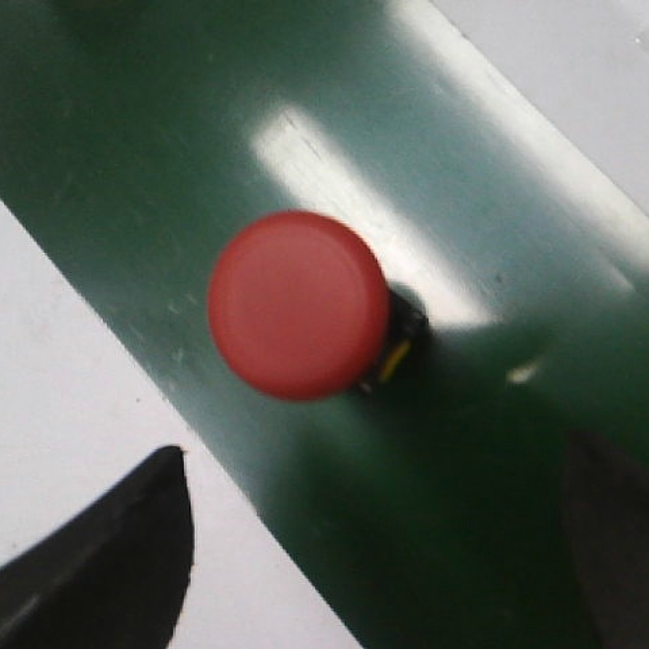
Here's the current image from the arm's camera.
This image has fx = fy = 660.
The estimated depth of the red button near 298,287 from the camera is 109 millimeters.
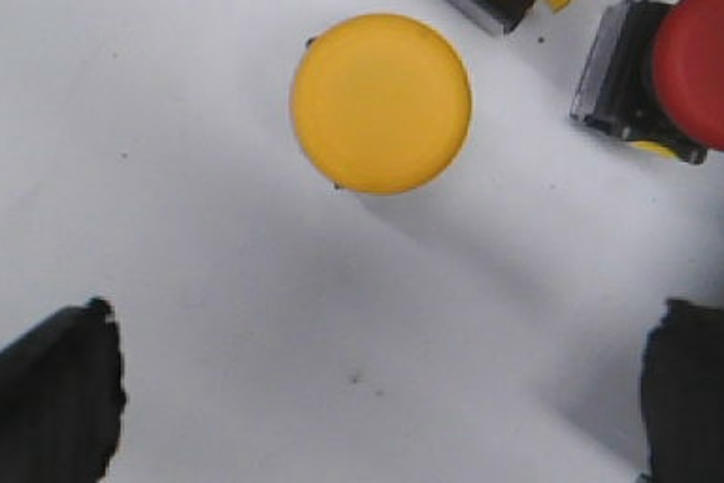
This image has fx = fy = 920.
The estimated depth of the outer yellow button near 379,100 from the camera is 191 millimeters.
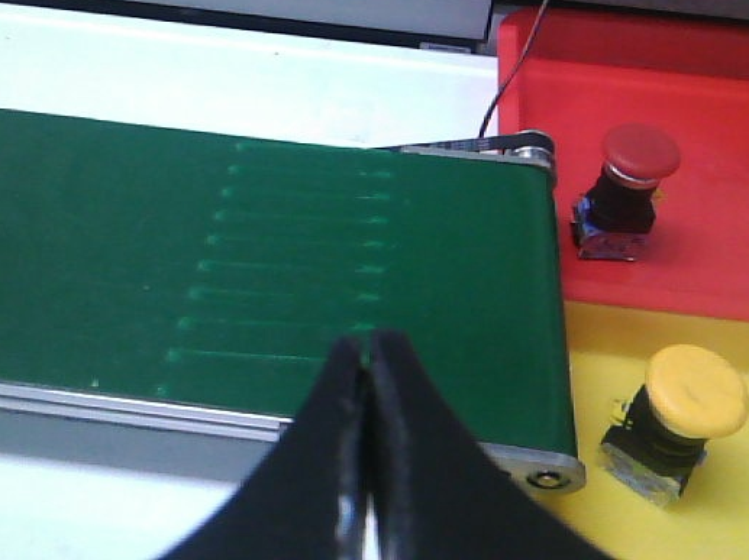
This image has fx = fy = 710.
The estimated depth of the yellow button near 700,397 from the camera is 270 millimeters.
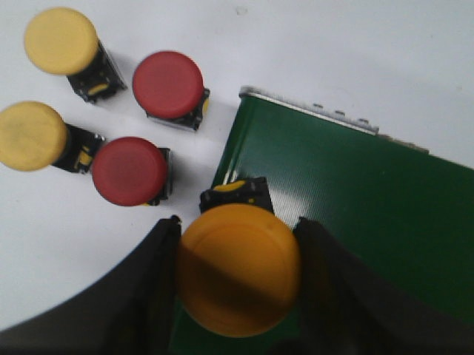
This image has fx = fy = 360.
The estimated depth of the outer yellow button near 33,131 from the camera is 191 millimeters.
